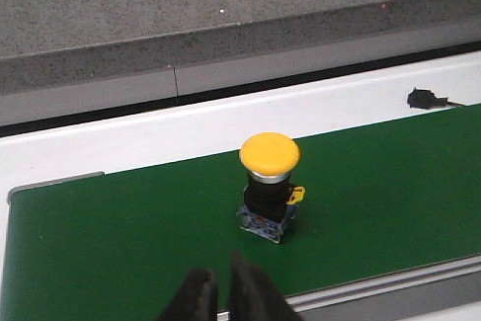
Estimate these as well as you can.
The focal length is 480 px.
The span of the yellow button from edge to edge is 3.6 cm.
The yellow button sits 29.5 cm from the camera.
